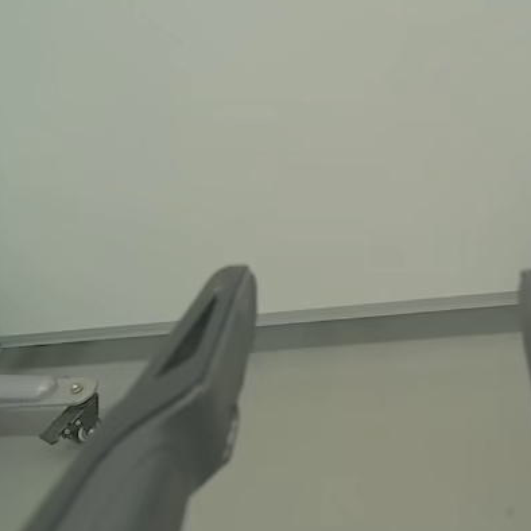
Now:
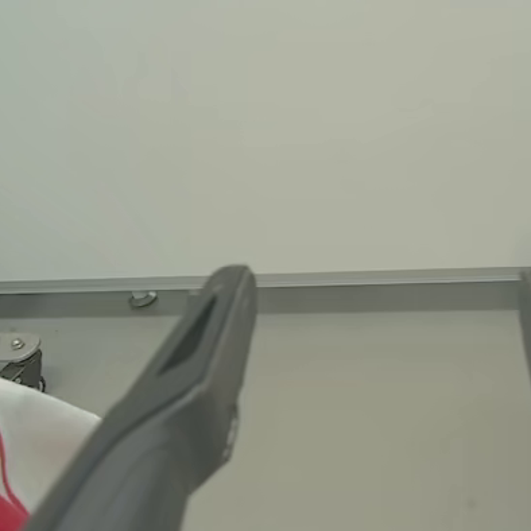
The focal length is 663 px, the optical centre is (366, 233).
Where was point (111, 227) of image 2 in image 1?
[156, 274]
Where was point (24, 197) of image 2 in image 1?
[76, 251]
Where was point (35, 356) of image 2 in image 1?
[93, 399]
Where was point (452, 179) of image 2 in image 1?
[472, 211]
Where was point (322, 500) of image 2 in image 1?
[371, 518]
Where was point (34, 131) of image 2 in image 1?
[84, 190]
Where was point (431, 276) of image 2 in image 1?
[458, 303]
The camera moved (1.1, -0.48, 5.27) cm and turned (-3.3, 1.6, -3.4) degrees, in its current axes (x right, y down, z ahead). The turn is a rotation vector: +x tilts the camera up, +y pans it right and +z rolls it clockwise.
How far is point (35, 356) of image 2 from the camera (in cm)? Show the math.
Same point in image 1: (93, 399)
Lens distortion: small
Corrected for the turn = (93, 399) rotated by (3.3, -1.6, 3.4) degrees = (66, 344)
Disparity in x = 66 - 35 = 31 px
Pixels from centre = 66 - 366 = -300 px
Depth = (focal length · move right - pixels from centre · move ahead) / disparity = (663 · 1.1 - (-300) · 5.27) / 31 = (729.3 - (-1581)) / 31 = 2310.3 / 31 = 74.5 cm
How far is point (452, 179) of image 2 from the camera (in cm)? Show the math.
Same point in image 1: (472, 211)
Lens distortion: small
Corrected for the turn = (472, 211) rotated by (3.3, -1.6, 3.4) degrees = (456, 179)
Disparity in x = 456 - 452 = 4 px, too small to triangulate
Estimated depth ≈ 68.5 cm
